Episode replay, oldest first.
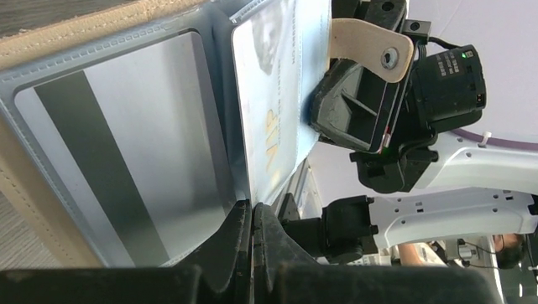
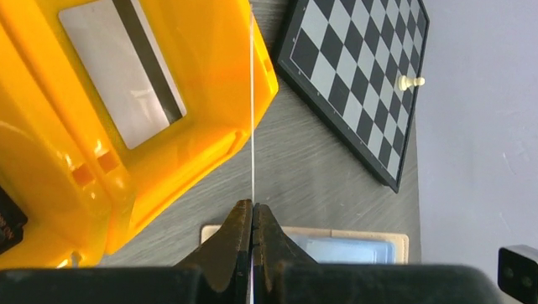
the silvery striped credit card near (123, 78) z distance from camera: 21.8 centimetres
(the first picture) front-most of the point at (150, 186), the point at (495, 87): The point at (150, 186)
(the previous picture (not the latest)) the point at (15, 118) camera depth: 8.0 centimetres
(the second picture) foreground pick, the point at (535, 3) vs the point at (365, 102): The point at (365, 102)
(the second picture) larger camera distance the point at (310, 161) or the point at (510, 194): The point at (510, 194)
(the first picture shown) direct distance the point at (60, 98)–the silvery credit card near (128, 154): 2.6 centimetres
